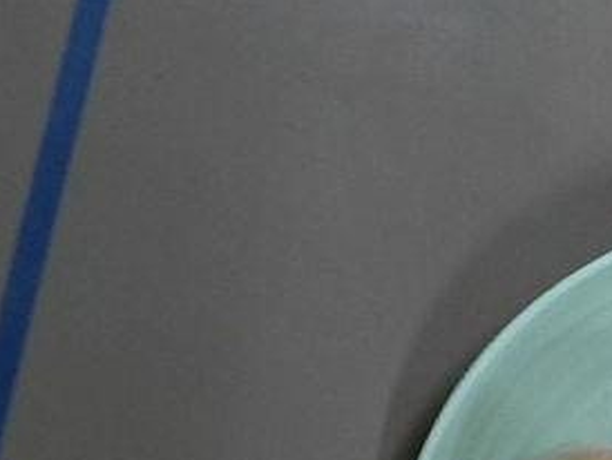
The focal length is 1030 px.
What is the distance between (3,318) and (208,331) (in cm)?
6.2

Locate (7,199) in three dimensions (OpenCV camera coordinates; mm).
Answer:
(-91, -9, 313)

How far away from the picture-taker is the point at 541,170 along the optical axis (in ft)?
1.053

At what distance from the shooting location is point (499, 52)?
32.1cm

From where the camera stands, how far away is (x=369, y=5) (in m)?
0.320

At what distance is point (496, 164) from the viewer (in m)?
0.320

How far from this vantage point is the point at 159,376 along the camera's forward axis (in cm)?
31.4

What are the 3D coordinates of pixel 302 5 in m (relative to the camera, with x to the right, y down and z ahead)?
(-0.001, -0.070, 0.319)

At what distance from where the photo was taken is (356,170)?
318mm

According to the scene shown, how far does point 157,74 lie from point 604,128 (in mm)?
140

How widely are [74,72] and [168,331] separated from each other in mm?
85

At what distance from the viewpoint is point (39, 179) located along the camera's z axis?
1.028 ft

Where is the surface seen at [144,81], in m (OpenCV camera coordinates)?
(-0.050, -0.046, 0.316)

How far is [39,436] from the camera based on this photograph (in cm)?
31.2

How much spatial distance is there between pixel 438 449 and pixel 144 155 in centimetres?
12.4

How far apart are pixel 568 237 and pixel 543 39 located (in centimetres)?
6.2

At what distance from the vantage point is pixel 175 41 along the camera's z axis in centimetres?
31.6

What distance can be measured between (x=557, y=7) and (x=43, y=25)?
16.0cm
